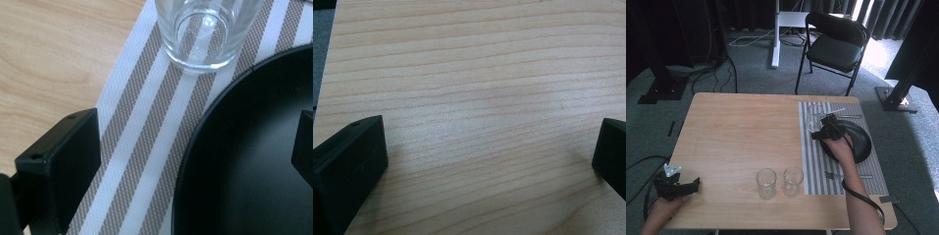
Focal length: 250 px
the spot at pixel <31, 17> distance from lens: 20.1cm.
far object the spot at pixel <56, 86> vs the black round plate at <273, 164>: The spot at pixel <56, 86>.
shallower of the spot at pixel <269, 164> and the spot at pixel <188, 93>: The spot at pixel <269, 164>.
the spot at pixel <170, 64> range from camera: 17.9cm.
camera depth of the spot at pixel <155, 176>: 16.0cm.
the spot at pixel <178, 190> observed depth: 13.1cm.
